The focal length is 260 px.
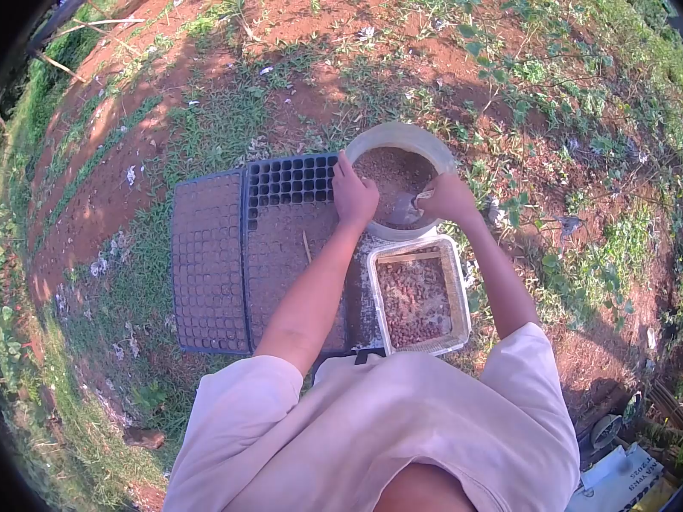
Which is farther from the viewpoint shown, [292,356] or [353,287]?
[353,287]

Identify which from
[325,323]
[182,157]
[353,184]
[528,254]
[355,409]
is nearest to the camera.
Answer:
[355,409]

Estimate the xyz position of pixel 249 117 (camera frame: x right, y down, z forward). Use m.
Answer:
(-0.612, -0.890, 1.450)

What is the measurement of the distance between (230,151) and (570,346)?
2697mm

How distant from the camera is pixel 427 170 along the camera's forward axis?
617 mm

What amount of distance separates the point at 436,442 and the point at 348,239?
316mm

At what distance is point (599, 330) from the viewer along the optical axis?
3.922 feet

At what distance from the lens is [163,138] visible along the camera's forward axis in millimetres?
1403

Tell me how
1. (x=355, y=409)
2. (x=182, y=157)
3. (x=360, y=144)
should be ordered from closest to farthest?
(x=355, y=409) < (x=360, y=144) < (x=182, y=157)

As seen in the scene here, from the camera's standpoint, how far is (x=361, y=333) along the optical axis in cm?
68.0

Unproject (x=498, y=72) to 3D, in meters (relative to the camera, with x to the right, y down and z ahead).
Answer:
(0.389, -0.474, 0.455)

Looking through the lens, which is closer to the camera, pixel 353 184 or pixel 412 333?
pixel 353 184

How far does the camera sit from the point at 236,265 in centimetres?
68.1

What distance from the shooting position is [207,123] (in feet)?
4.92

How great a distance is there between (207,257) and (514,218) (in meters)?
0.93

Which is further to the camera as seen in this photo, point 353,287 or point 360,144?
point 353,287

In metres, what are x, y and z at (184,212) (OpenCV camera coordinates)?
(-0.490, -0.133, 0.702)

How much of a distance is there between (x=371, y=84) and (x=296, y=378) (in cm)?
165.8

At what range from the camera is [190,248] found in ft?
2.27

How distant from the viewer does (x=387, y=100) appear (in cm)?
136.7

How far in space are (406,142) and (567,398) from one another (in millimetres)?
2138

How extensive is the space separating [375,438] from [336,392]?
0.11m

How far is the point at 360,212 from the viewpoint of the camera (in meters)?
0.45
